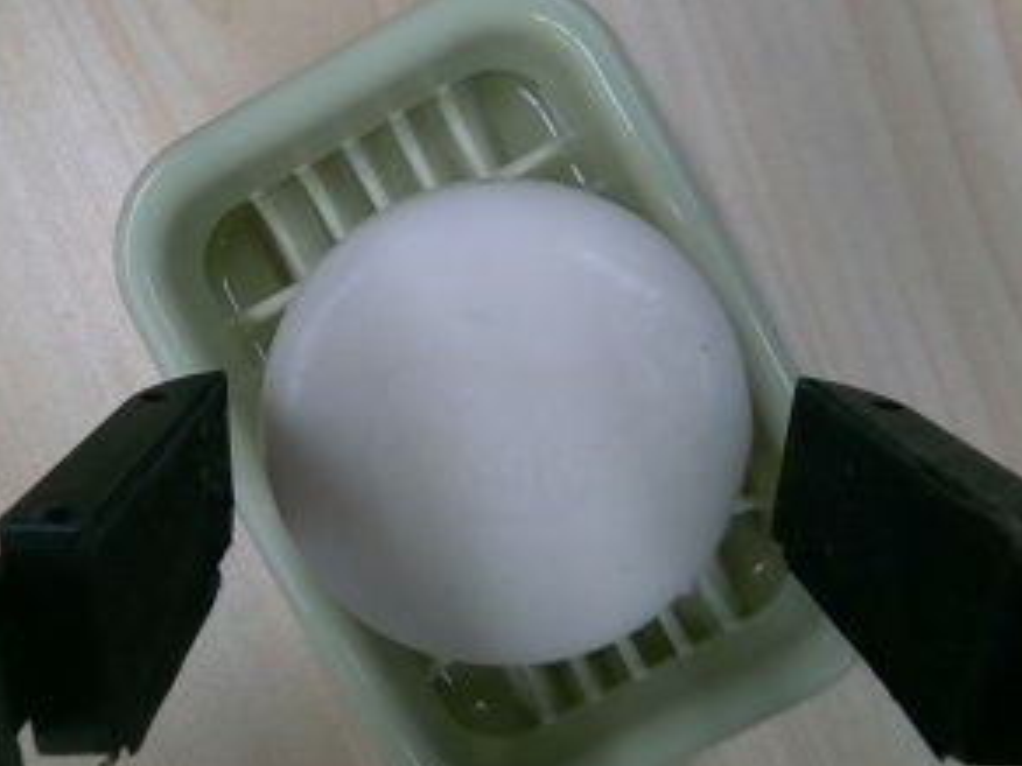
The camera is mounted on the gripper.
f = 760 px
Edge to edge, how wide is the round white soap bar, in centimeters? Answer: 6.2 centimetres
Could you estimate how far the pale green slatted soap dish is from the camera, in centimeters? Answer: 11.7 centimetres
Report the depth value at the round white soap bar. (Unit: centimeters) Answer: 9.4 centimetres
